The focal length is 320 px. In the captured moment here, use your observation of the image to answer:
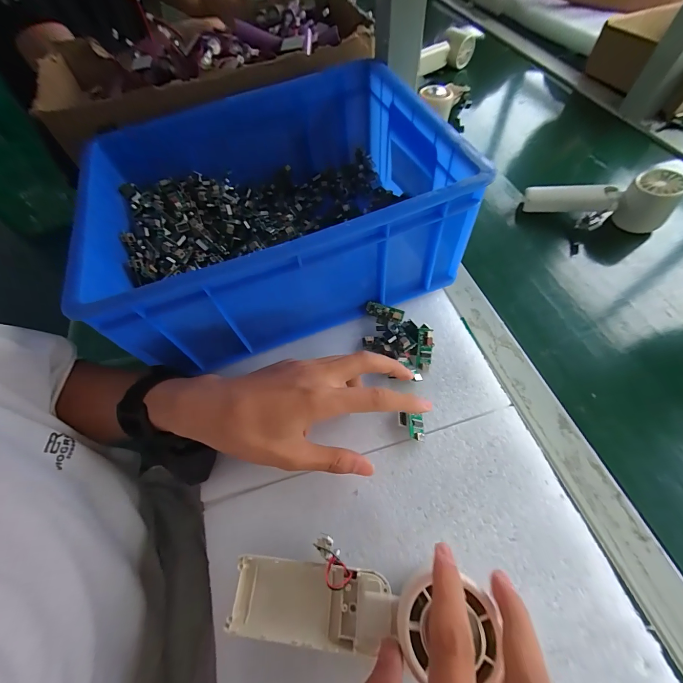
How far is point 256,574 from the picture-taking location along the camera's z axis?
22.9 centimetres

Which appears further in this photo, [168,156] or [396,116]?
[168,156]

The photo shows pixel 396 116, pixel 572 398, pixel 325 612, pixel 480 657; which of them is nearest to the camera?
pixel 480 657

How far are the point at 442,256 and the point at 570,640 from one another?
30.4cm

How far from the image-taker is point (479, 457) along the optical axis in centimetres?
26.4

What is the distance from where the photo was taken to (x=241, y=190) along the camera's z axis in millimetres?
423

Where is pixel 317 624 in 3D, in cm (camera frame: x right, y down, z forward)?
(-1.6, 18.4, 21.0)

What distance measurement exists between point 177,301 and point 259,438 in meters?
0.12

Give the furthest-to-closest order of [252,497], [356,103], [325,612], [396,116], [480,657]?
[356,103] > [396,116] > [252,497] > [325,612] > [480,657]

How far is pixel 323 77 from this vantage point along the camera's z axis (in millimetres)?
367

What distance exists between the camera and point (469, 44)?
663 millimetres

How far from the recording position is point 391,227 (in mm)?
263

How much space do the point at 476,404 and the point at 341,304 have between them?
15.7 cm

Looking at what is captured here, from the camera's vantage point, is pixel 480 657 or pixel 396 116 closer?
pixel 480 657

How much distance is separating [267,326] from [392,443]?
15.9 cm

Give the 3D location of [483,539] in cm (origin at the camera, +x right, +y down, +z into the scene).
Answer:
(10.4, 14.5, 23.9)

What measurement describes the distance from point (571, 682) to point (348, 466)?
7.15 inches

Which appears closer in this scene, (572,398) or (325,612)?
(325,612)

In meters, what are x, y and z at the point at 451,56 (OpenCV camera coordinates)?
(0.216, -0.559, 0.635)

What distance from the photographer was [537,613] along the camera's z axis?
215mm

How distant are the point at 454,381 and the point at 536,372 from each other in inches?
3.81

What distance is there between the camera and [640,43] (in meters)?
0.60

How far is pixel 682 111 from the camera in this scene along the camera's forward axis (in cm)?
52.3
